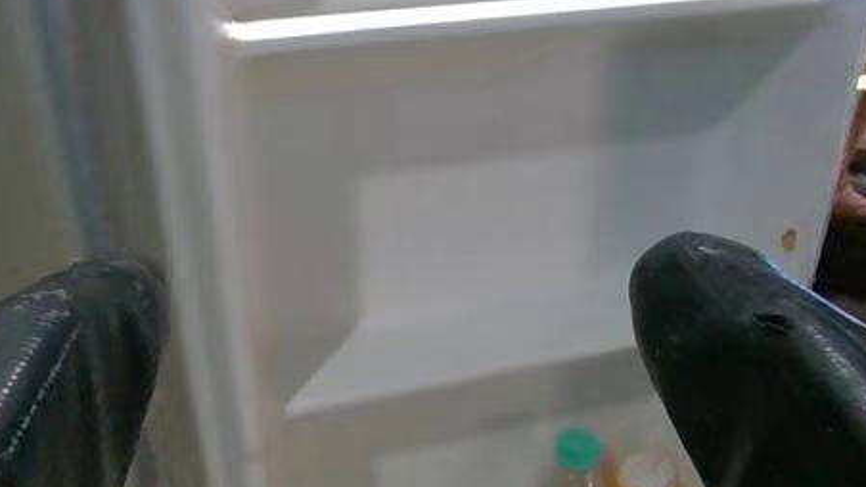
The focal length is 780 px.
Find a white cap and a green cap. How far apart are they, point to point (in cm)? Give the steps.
White cap: pixel (646, 476), depth ≈ 56.6 cm
Green cap: pixel (577, 447), depth ≈ 54.8 cm
Difference in the image plane ≈ 6.2 cm
Depth difference = 56.6 - 54.8 = 1.8 cm
Distance = sqrt(difference in the image plane^2 + depth difference^2) = sqrt(6.2^2 + 1.8^2) = 6.5 cm
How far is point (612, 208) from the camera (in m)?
0.491
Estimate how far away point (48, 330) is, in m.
0.071
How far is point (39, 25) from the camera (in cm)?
38.0
